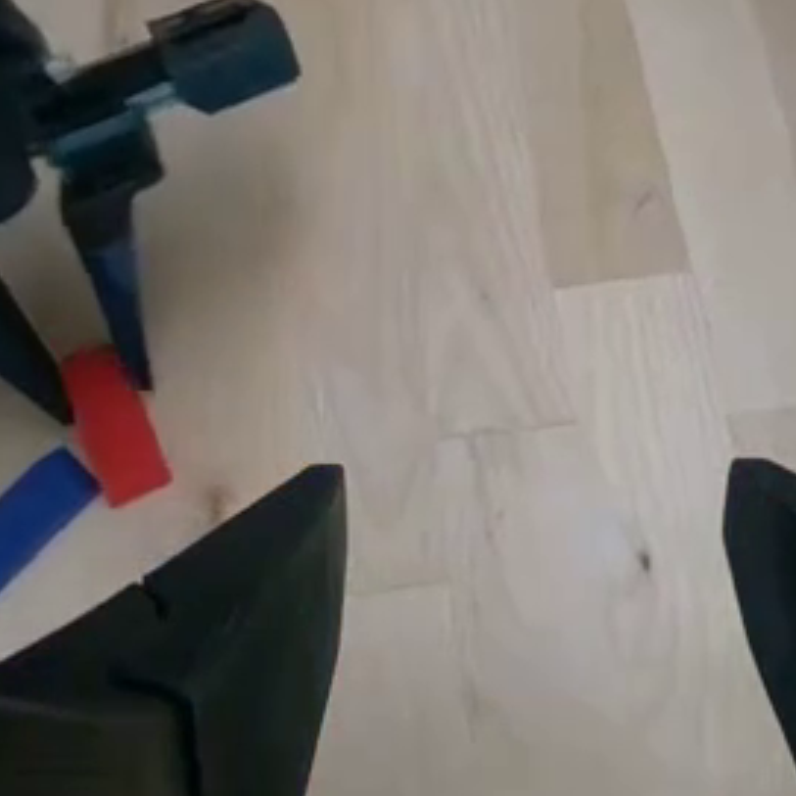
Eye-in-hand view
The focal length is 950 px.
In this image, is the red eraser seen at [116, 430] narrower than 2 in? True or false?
True
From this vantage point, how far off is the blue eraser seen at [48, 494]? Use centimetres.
28.8 cm.
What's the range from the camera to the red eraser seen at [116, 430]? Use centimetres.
29.7 cm, roughly.
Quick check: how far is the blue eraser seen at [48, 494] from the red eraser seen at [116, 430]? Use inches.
About 1.1 in, straight-line.
